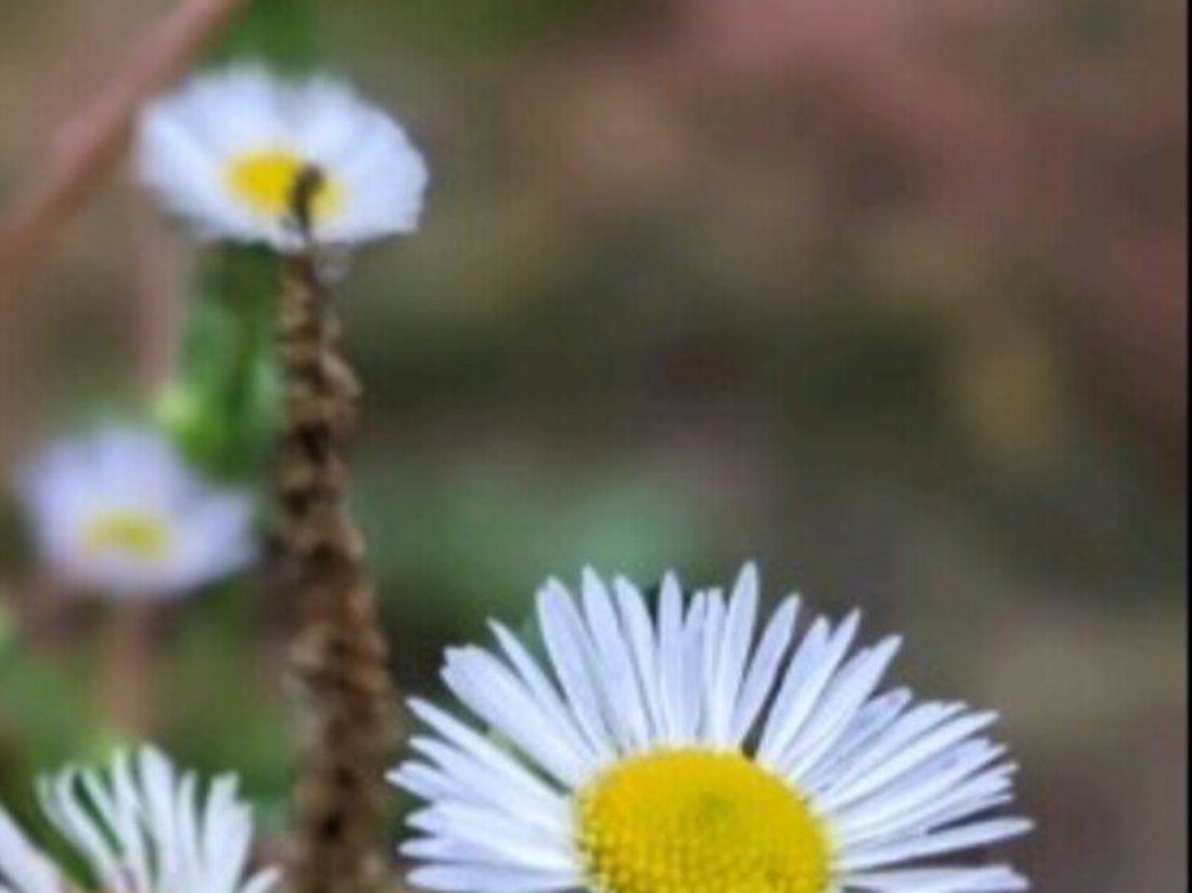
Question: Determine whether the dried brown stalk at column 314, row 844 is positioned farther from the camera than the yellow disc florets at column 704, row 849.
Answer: yes

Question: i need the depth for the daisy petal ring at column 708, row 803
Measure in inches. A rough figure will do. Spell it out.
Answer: six inches

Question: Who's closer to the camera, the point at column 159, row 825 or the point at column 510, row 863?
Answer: the point at column 510, row 863

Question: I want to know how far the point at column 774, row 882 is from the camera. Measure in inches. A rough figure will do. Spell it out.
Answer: six inches

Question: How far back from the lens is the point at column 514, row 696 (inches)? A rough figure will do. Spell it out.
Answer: seven inches

